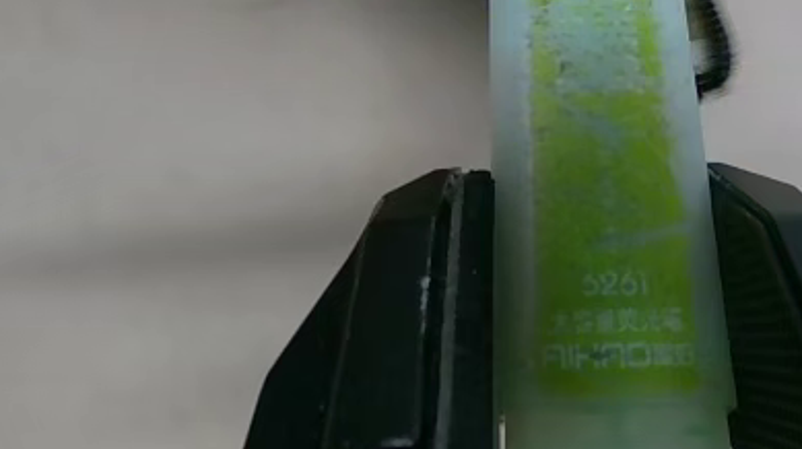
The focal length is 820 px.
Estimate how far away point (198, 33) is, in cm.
21.0
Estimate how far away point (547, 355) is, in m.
0.080
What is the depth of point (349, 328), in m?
0.066
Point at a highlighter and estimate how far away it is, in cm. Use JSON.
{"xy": [600, 130], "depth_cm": 9.1}
